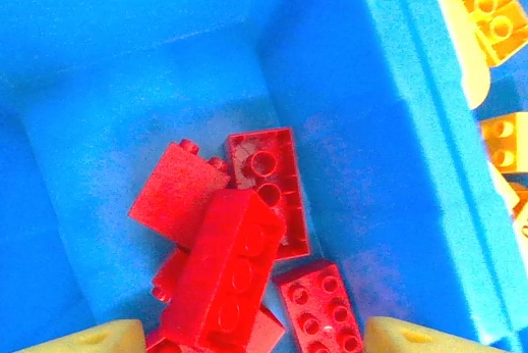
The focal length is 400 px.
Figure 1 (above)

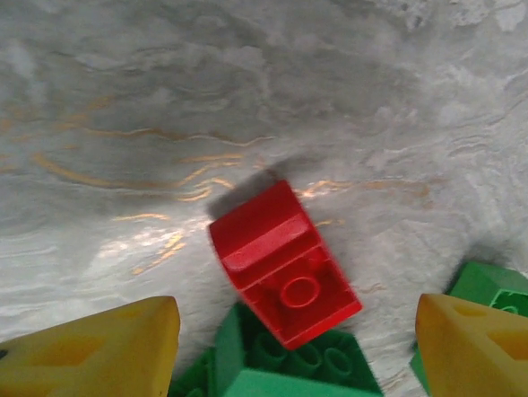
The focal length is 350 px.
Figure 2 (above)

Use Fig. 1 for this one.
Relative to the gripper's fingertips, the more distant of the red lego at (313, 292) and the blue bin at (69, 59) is the blue bin.
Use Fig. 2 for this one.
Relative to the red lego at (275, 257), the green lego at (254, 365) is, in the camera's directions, 1 cm to the left, 4 cm down and 1 cm forward.
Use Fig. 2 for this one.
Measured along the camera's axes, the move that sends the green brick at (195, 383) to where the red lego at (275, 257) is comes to 3 cm to the right, 6 cm up and 3 cm back.
